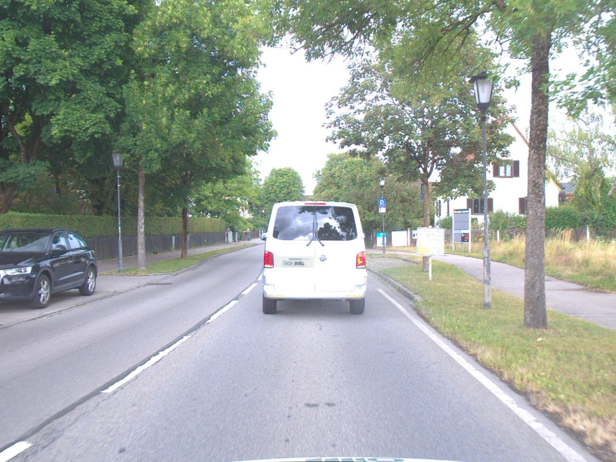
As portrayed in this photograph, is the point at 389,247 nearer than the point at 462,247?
No

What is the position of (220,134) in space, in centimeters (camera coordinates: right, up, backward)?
(-319, 334, -2263)

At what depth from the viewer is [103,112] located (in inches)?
818

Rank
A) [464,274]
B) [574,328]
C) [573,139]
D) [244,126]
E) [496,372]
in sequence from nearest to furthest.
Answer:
[496,372] → [574,328] → [464,274] → [244,126] → [573,139]

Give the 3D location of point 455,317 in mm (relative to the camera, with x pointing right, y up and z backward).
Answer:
(2425, -1352, -10202)

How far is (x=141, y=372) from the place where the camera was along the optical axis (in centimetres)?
670

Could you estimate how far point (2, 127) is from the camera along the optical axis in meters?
23.2

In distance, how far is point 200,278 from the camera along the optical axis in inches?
813

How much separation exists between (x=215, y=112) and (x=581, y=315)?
50.7 feet

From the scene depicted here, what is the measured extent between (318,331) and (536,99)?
4473 mm

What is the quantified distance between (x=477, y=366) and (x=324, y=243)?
3.91 metres

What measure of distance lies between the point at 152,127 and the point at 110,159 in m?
6.36

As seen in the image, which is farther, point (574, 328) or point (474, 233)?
point (474, 233)

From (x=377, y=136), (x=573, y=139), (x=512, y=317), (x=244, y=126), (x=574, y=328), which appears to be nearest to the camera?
(x=574, y=328)

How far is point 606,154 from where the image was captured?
3805cm

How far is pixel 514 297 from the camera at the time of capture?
13.5 m

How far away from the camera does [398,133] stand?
17494mm

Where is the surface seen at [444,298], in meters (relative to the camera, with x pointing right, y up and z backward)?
(2.82, -1.33, -12.82)

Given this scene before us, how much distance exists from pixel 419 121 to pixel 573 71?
1210cm

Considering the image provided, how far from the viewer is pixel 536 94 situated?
27.7 ft

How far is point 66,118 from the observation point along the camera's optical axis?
19.8 metres

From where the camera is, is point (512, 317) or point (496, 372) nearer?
point (496, 372)

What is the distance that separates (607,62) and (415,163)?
11798 millimetres
